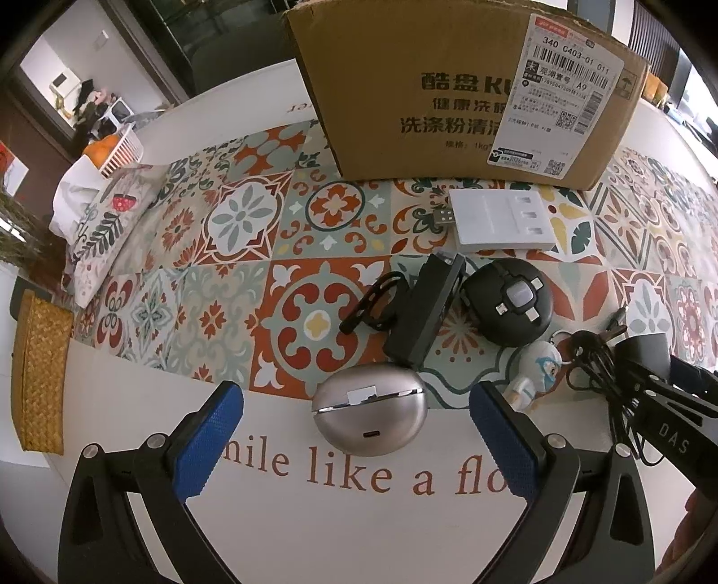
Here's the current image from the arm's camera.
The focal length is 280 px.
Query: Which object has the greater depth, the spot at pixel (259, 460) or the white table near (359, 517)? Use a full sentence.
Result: Of the spot at pixel (259, 460) and the white table near (359, 517), the one with the larger depth is the spot at pixel (259, 460).
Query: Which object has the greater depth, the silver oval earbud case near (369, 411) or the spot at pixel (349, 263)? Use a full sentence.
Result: Of the silver oval earbud case near (369, 411) and the spot at pixel (349, 263), the one with the larger depth is the spot at pixel (349, 263).
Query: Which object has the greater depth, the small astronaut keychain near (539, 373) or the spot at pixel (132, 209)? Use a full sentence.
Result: Of the small astronaut keychain near (539, 373) and the spot at pixel (132, 209), the one with the larger depth is the spot at pixel (132, 209).
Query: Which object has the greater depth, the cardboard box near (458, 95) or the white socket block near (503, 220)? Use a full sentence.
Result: Of the cardboard box near (458, 95) and the white socket block near (503, 220), the one with the larger depth is the white socket block.
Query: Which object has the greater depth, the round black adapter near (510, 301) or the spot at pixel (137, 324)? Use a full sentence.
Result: Of the round black adapter near (510, 301) and the spot at pixel (137, 324), the one with the larger depth is the spot at pixel (137, 324).
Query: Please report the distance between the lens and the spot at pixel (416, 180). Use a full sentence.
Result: The spot at pixel (416, 180) has a depth from the camera of 207 millimeters.
